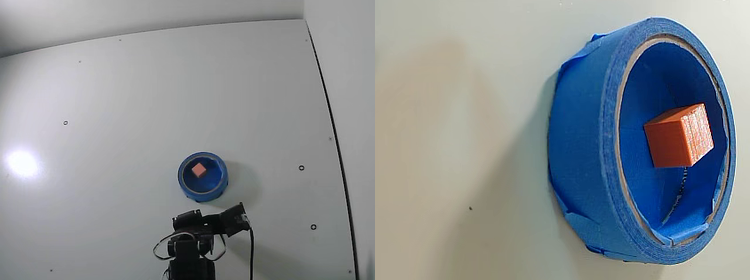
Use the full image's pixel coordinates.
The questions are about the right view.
How far off is the bin at 586,122 from whoever took this picture? I need it in inches. No need to be exact. Format: JSON
=> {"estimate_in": 6}
